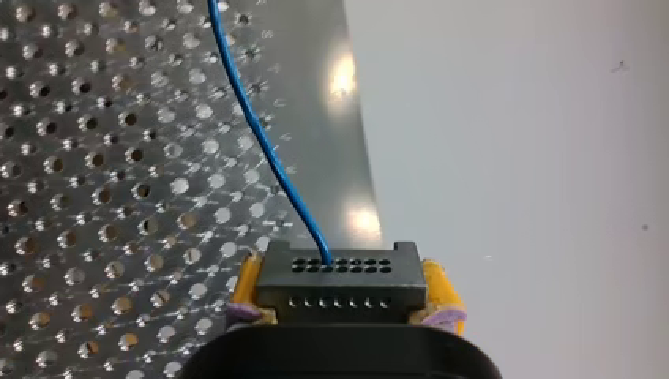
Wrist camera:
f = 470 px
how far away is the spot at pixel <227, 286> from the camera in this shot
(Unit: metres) 0.270 metres
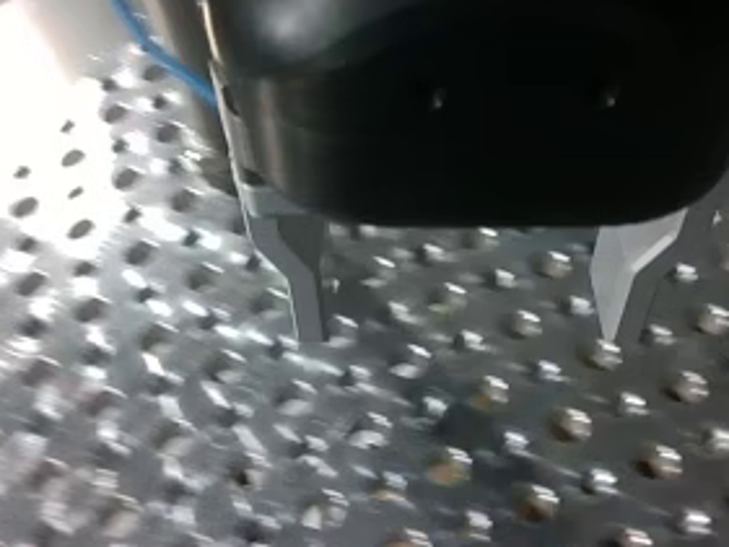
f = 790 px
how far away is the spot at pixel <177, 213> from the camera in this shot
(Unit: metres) 0.222 metres
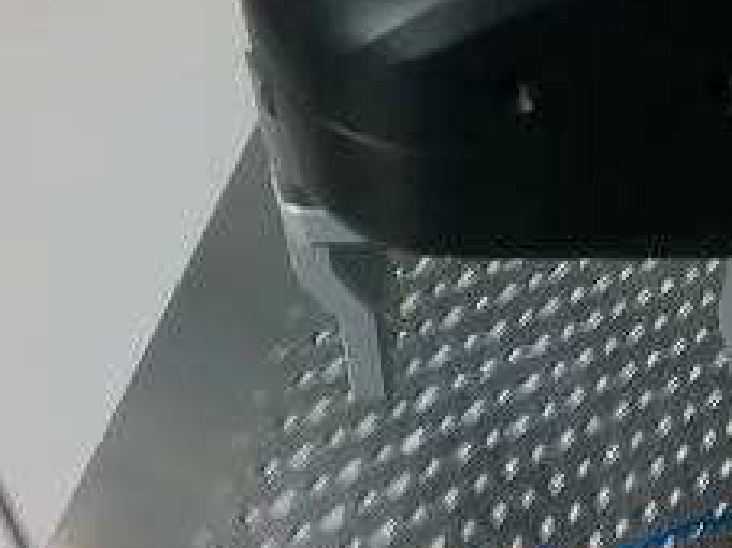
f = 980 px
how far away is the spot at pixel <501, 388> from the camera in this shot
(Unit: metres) 0.408 metres
